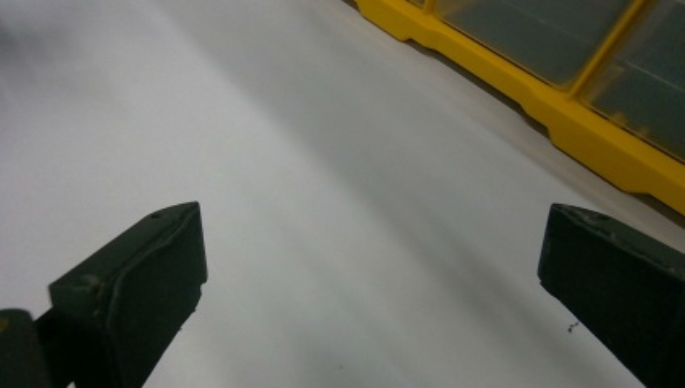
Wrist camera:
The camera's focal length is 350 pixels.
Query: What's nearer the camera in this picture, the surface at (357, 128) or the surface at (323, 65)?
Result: The surface at (357, 128).
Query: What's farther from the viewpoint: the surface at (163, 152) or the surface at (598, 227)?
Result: The surface at (163, 152).
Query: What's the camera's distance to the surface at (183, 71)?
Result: ~25.5 cm.
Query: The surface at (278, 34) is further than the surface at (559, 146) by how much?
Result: ~6.4 cm.
